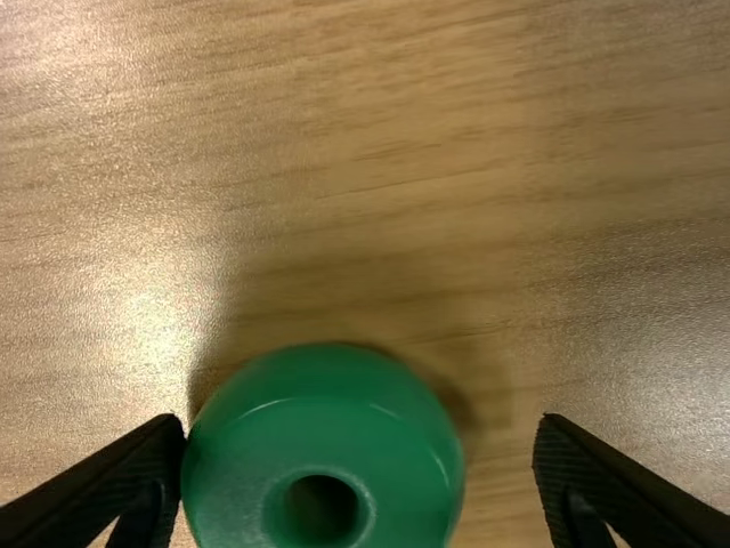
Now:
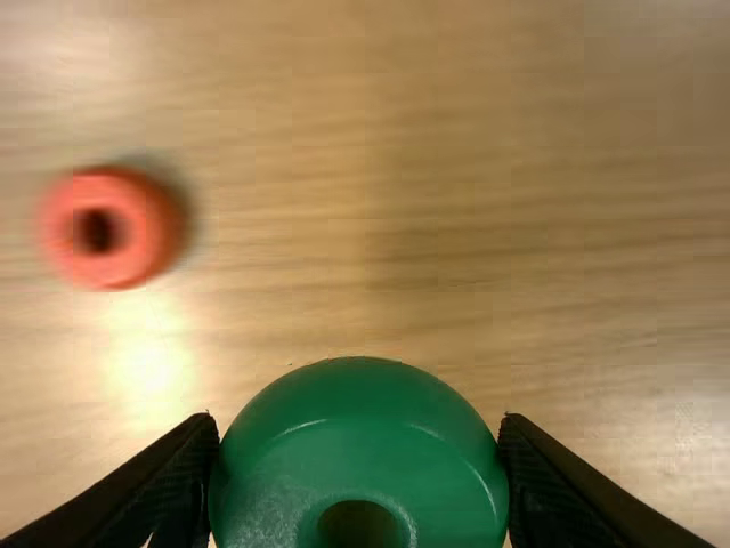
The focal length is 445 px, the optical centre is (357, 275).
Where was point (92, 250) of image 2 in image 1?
out of view
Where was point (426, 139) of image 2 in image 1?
[195, 103]
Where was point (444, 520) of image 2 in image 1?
moved
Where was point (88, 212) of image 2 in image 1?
out of view
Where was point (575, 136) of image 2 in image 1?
[494, 69]
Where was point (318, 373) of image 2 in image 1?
on the gripper
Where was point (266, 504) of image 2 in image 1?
moved
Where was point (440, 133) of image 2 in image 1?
[222, 87]
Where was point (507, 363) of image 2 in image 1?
hidden
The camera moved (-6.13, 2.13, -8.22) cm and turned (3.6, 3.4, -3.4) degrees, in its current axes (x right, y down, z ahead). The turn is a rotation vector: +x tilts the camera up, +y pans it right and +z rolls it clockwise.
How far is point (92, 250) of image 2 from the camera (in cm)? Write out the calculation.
In image 1: out of view, so can't triangulate
Depth by eye ≈ 15.2 cm
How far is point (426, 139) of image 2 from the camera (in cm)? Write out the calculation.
In image 1: (195, 103)
Lens distortion: small
With the camera's turn undone = (195, 103) rotated by (-3.6, -3.4, 3.4) degrees = (178, 121)
Shift in x = 178 - 426 = -248 px
Pixels from centre = 178 - 357 = -179 px
Depth = (focal length * move right - pixels from centre * move ahead) / shift = (445 * (-6.13) - (-179) * (-8.22)) / (-248) = (-2727.85 - 1471.38) / (-248) = -4199.23 / (-248) = 16.9 cm
